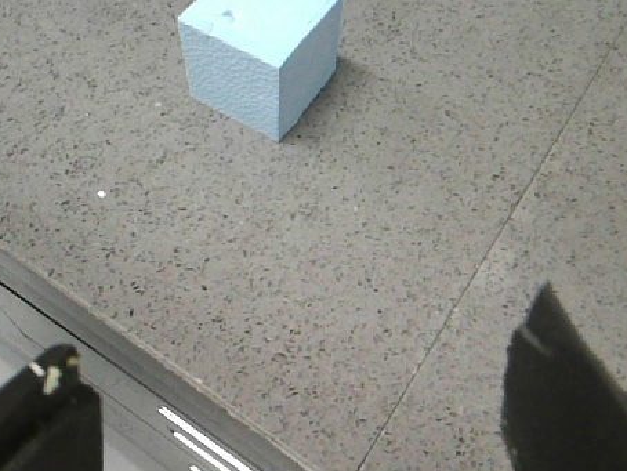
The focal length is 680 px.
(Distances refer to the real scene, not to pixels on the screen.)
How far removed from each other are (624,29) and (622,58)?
2.5 centimetres

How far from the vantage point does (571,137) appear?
1.236 ft

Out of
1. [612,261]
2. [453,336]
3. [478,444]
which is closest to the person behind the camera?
[478,444]

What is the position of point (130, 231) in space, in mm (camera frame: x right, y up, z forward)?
(-91, 2, 334)

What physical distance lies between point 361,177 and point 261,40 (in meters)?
0.088

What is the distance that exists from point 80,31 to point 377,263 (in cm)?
22.5

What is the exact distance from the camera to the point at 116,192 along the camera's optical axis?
344mm

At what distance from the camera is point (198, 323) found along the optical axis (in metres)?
0.313

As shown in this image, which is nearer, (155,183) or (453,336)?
(453,336)

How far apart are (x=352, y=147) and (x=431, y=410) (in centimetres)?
14.2

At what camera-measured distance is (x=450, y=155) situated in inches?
14.42

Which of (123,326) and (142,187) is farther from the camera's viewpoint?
(142,187)

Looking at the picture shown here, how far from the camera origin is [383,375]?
1.007 feet

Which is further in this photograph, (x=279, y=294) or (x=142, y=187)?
(x=142, y=187)

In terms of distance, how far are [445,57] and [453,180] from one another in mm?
87

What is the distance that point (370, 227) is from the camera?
0.343 m

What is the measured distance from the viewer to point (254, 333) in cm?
31.2

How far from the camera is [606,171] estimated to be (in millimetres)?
367

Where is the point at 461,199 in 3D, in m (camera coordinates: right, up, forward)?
(0.076, 0.019, 0.353)

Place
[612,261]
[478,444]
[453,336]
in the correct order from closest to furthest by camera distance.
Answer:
1. [478,444]
2. [453,336]
3. [612,261]

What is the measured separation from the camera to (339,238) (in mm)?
339

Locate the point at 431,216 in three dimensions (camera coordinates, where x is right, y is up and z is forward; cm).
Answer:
(6.0, 1.0, 34.8)

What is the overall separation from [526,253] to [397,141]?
3.49 inches
